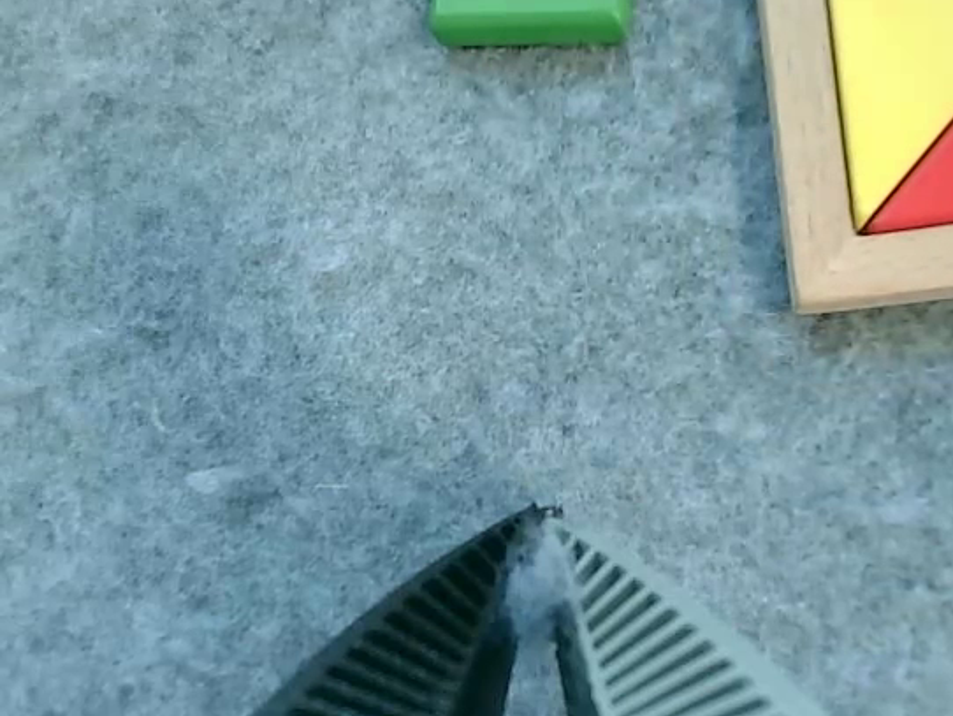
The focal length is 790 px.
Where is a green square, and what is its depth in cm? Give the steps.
Pixel: (528, 16)
Endpoints: (429, 18), (630, 18)
Size in the image = 630 − 429 = 201 px
True size ≈ 3.6 cm
Depth = focal length × true size ÷ size in the image = 790 × 3.6 ÷ 201 = 14.1 cm
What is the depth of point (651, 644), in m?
0.09
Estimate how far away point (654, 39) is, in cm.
14.3
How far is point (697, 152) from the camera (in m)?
0.14
